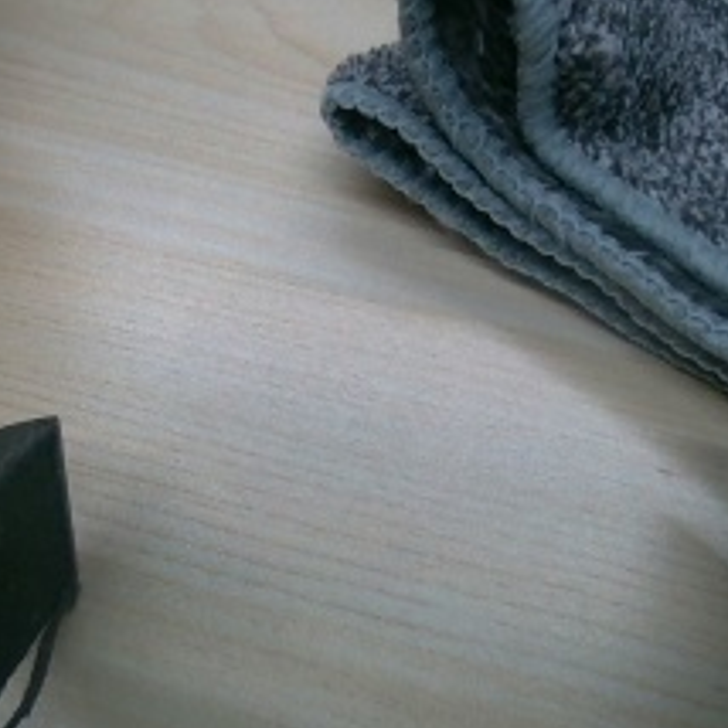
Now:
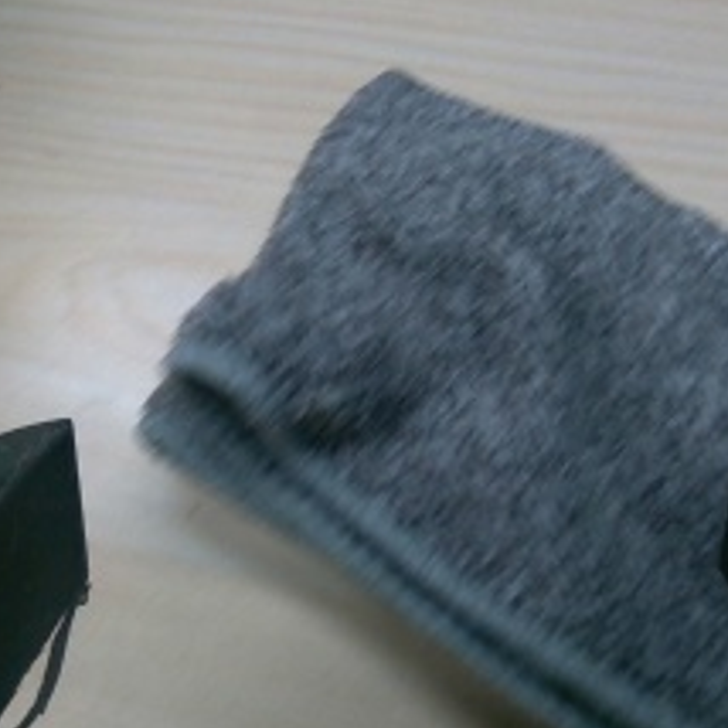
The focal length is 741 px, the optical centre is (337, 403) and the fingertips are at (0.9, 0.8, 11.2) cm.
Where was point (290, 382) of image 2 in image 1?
[570, 0]
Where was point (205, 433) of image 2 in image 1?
[425, 94]
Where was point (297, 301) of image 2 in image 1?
out of view
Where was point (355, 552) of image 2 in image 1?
[626, 258]
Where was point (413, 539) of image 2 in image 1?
[703, 243]
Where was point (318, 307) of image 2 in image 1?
out of view
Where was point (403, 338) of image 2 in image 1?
[675, 9]
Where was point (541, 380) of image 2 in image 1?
out of view
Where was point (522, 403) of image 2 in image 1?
out of view
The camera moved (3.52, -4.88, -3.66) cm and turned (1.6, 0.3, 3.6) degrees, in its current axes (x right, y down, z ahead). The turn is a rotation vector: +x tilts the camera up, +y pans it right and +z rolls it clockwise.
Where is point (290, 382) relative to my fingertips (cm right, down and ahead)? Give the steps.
In image 1: (570, 0)
Lens distortion: small
With the camera's turn undone = (570, 0) rotated by (-1.6, -0.3, -3.6) degrees = (538, 14)
Shift in y = 14 - 382 = -368 px
Pixels from centre = 14 - 403 = -389 px
Depth = (focal length * move down - pixels from centre * move ahead) / shift = (741 * (-4.88) - (-389) * (-3.66)) / (-368) = (-3616.08 - 1423.74) / (-368) = -5039.82 / (-368) = 13.7 cm
Right of the camera = (x - centre x) * depth / focal length = (290 - 337) * 13.7 / 741 = -0.9 cm
Down from the camera = (y - centre y) * depth / focal length = (382 - 403) * 13.7 / 741 = -0.4 cm
From the fingertips = (right, down, depth) - fingertips = (-0.9, -0.4, 13.7) - (0.9, 0.8, 11.2) = (-1.8, -1.2, 2.5) cm
Would closing now pinch that exact spot? no
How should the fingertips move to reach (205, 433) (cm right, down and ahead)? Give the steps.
In image 1: (425, 94)
Lens distortion: small
With the camera's turn undone = (425, 94) rotated by (-1.6, -0.3, -3.6) degrees = (401, 113)
Shift in y = 113 - 433 = -320 px
Pixels from centre = 113 - 403 = -290 px
Depth = (focal length * move down - pixels from centre * move ahead) / shift = (741 * (-4.88) - (-290) * (-3.66)) / (-320) = (-3616.08 - 1061.4) / (-320) = -4677.48 / (-320) = 14.6 cm
Right of the camera = (x - centre x) * depth / focal length = (205 - 337) * 14.6 / 741 = -2.6 cm
Down from the camera = (y - centre y) * depth / focal length = (433 - 403) * 14.6 / 741 = 0.6 cm
From the fingertips = (right, down, depth) - fingertips = (-2.6, 0.6, 14.6) - (0.9, 0.8, 11.2) = (-3.5, -0.2, 3.4) cm
Would closing now pinch that exact spot? no
